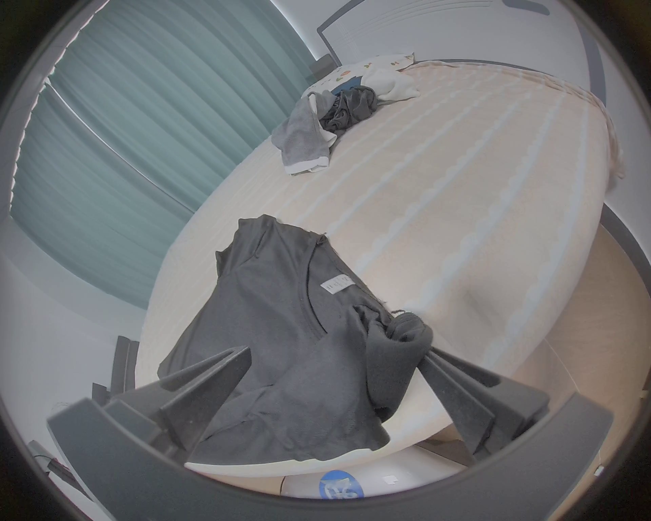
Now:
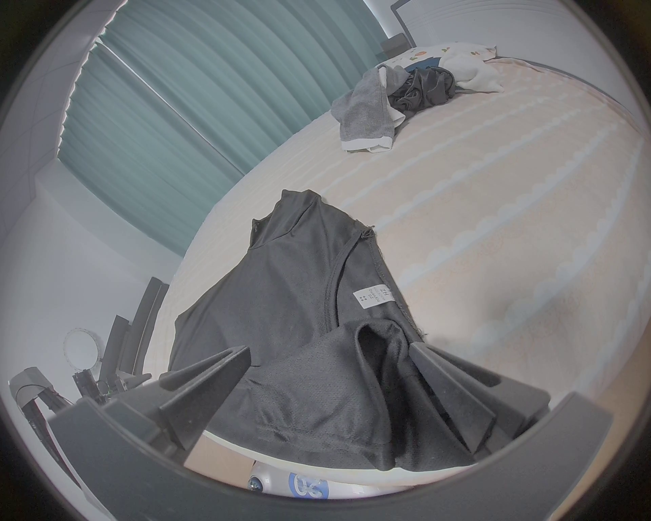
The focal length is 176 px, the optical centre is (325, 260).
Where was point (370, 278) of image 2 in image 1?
[332, 272]
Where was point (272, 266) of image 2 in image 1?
[245, 289]
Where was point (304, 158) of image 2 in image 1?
[252, 186]
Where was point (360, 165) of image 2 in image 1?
[305, 184]
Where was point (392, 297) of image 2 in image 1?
[352, 281]
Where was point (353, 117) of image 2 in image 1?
[292, 143]
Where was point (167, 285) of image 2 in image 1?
[136, 341]
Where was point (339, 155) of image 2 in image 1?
[284, 179]
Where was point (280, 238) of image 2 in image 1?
[246, 262]
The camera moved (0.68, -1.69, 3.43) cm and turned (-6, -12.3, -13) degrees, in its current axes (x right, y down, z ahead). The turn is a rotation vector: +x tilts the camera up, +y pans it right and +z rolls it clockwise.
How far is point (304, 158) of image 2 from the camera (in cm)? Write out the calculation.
In image 1: (252, 186)
Lens distortion: too large to triangulate
Depth ≈ 51.3 cm
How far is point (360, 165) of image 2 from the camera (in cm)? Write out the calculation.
In image 1: (305, 184)
Lens distortion: too large to triangulate
Depth ≈ 29.9 cm
